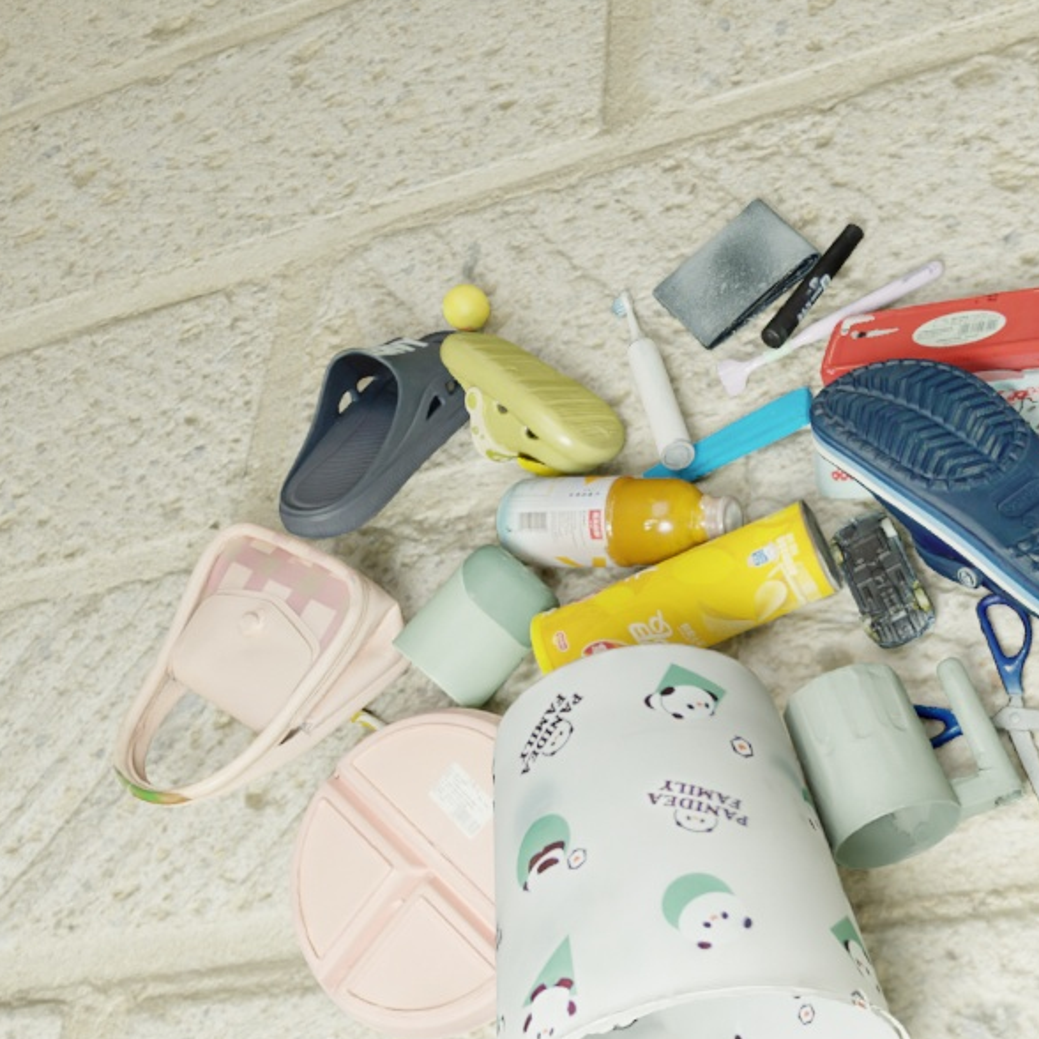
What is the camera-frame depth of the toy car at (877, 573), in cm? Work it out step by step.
Edge pixels: (853, 520), (913, 641)
Actual span across the line of sight ≈ 9.1 cm
Span in pixels = √((913 - 853)² + (641 - 520)²) = 135 px
Focal length ≈ 1620 px
Distance from the camera = focal length × actual span / span in pixels = 1620 × 9.1 / 135 = 109.2 cm
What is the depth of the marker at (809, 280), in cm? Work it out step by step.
Edge pixels: (858, 225), (766, 346)
Actual span across the line of sight ≈ 11.7 cm
Span in pixels = √((858 - 766)² + (346 - 225)²) = 152 px
Distance from the camera = focal length × actual span / span in pixels = 1620 × 11.7 / 152 = 124.7 cm
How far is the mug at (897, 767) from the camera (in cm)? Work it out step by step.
Edge pixels: (808, 784), (991, 716)
Actual span across the line of sight ≈ 12.1 cm
Span in pixels = √((991 - 808)² + (784 - 716)²) = 195 px
Distance from the camera = focal length × actual span / span in pixels = 1620 × 12.1 / 195 = 100.5 cm
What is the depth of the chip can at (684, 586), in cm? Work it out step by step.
Edge pixels: (537, 668), (826, 541)
Actual span across the line of sight ≈ 22.2 cm
Span in pixels = √((826 - 537)² + (668 - 541)²) = 316 px
Distance from the camera = focal length × actual span / span in pixels = 1620 × 22.2 / 316 = 113.8 cm
